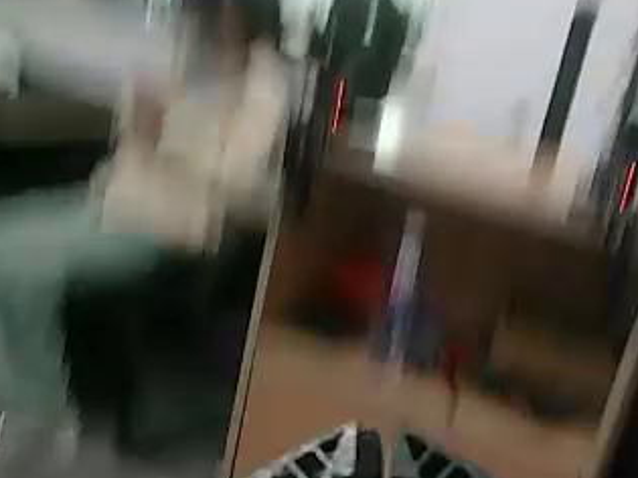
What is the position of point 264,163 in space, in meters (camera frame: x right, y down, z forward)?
(-0.107, -0.150, 1.865)

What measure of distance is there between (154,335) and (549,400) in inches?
42.30

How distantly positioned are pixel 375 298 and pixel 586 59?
0.659 m

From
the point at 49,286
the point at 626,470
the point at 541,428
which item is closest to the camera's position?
the point at 541,428

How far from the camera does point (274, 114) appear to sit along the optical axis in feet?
6.076

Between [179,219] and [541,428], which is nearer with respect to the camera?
[541,428]

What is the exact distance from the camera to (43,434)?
6.889 ft

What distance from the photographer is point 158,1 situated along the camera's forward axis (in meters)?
2.412

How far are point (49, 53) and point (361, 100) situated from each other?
117.5 centimetres

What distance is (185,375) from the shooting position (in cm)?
222.8

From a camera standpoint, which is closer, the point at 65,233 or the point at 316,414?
the point at 316,414

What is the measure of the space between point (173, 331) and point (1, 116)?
0.620 meters

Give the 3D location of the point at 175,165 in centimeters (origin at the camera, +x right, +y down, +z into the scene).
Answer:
(-29.4, -15.1, 196.8)

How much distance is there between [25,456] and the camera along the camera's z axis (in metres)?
2.077

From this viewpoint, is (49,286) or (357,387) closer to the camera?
(357,387)

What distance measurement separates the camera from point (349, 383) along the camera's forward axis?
138.6 centimetres

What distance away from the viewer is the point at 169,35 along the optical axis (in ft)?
7.946

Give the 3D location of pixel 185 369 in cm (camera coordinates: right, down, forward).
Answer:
(-31.4, 31.1, 222.6)

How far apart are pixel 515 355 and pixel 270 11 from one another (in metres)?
0.931

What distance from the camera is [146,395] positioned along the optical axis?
216.1 cm

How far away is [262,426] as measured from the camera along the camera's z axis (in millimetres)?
1436

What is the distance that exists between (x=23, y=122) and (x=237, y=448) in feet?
3.679

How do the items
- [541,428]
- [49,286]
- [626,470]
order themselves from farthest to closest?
1. [49,286]
2. [626,470]
3. [541,428]
